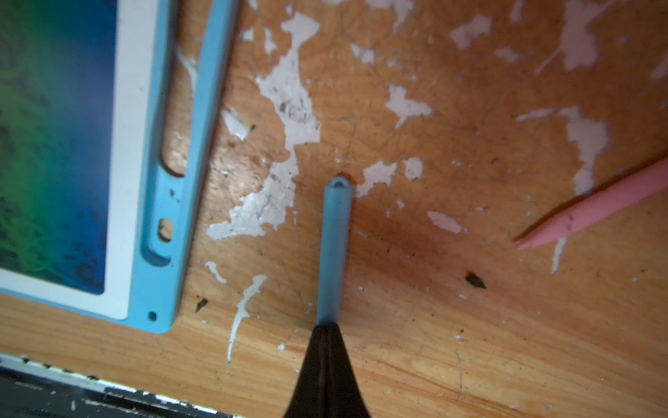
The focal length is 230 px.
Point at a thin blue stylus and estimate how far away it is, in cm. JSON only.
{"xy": [334, 253], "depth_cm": 8.1}
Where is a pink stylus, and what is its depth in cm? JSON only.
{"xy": [596, 206], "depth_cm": 7.8}
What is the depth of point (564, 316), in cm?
9.8
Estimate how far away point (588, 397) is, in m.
0.12
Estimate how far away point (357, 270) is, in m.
0.09
